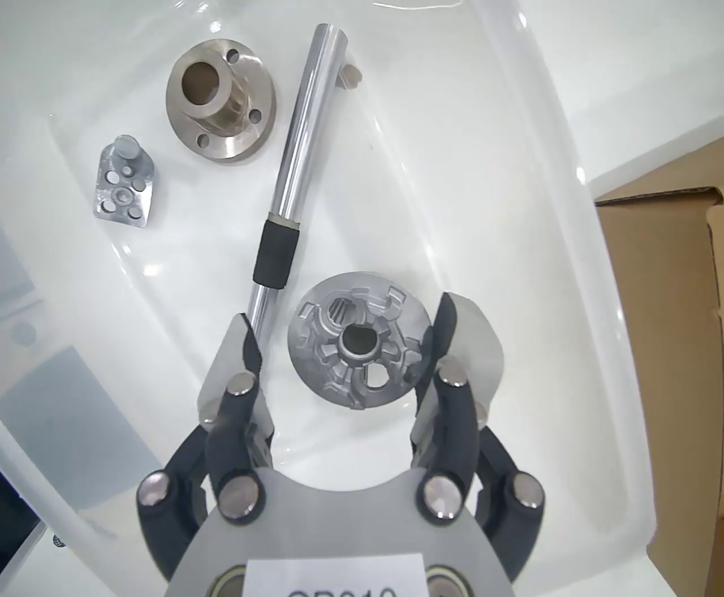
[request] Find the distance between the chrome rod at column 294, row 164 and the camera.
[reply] approx. 13.3 centimeters
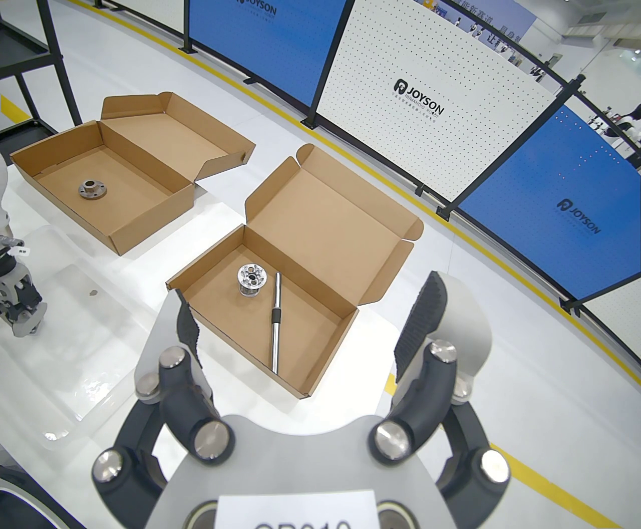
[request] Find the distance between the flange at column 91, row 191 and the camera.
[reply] approx. 49.9 centimeters
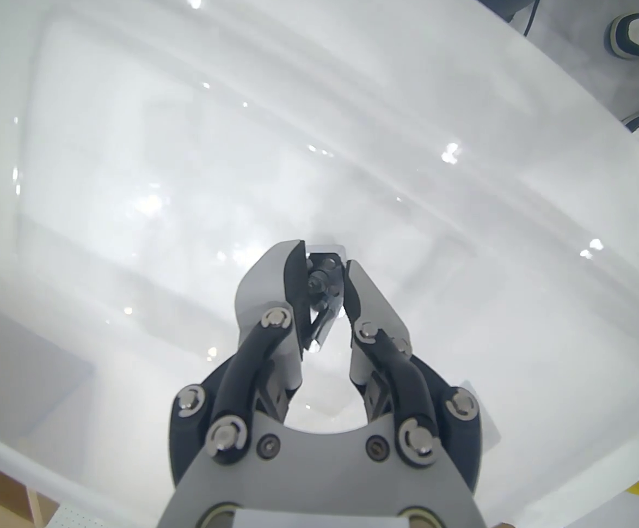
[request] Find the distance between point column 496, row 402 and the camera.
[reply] approx. 19.5 centimeters
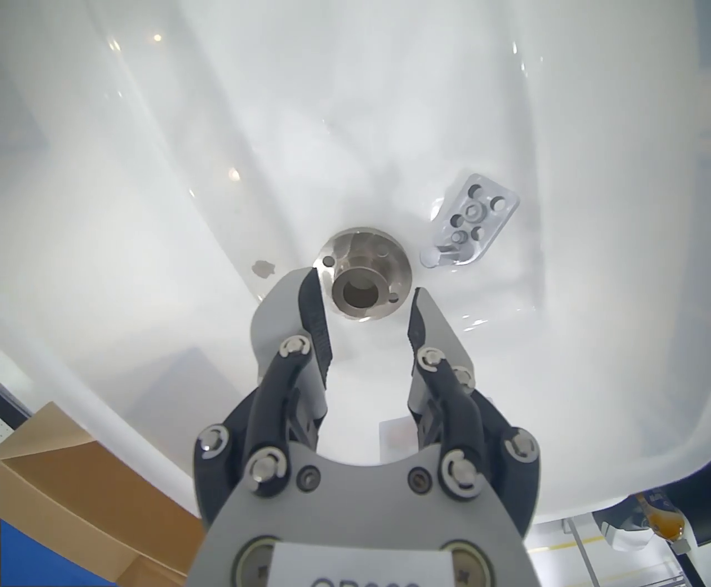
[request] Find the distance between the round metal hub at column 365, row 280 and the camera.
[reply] approx. 13.3 centimeters
